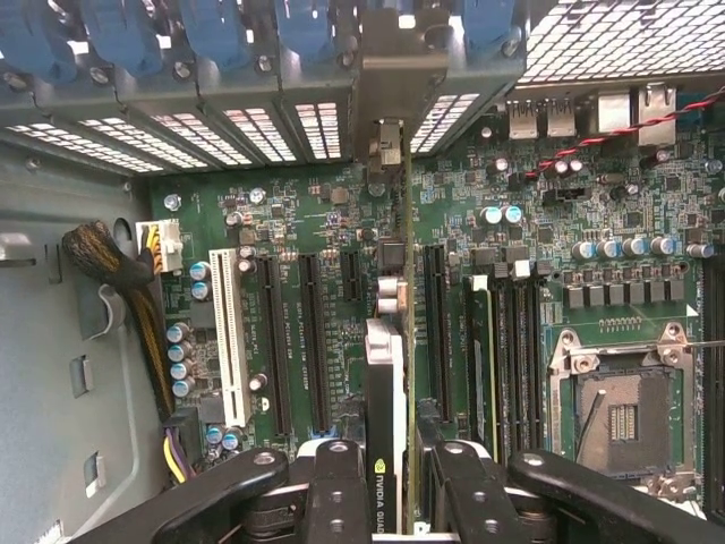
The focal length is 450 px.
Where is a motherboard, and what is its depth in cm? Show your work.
Position in the image: (557, 286)
Endpoints: (165, 274), (702, 313)
Span in the image = √((702 − 165)² + (313 − 274)²) = 538 px
True span ≈ 27.7 cm
Depth = focal length × true span / span in the image = 450 × 27.7 / 538 = 23.2 cm
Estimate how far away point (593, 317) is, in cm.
22.8
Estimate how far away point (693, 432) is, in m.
0.23
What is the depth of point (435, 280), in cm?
22.0
